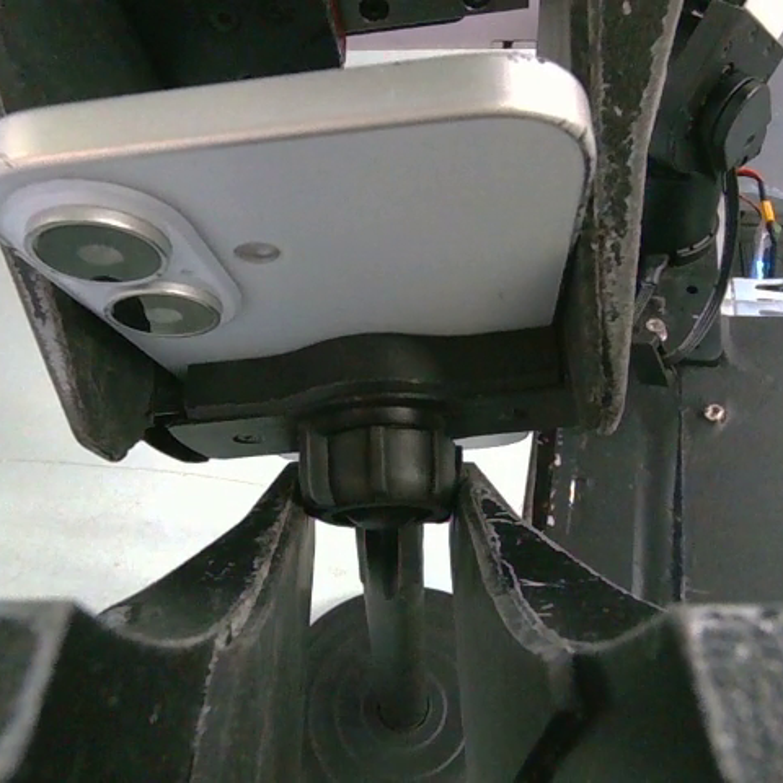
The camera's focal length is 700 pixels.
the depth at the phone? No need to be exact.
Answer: About 0.08 m from the camera.
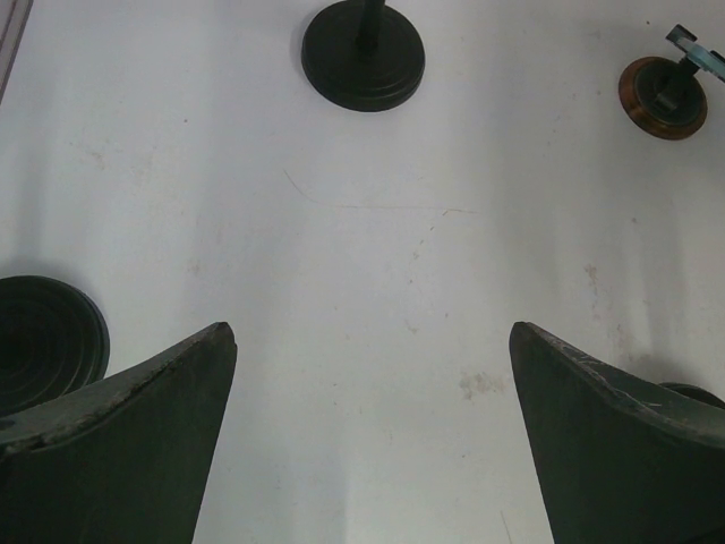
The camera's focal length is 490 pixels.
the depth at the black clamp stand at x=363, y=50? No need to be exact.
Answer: About 0.43 m from the camera.
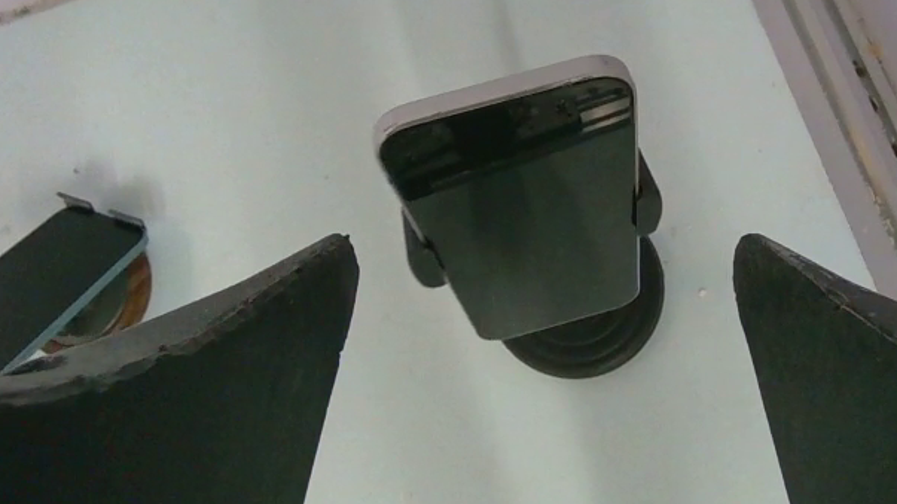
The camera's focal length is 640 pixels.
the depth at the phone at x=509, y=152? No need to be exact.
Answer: About 0.18 m from the camera.
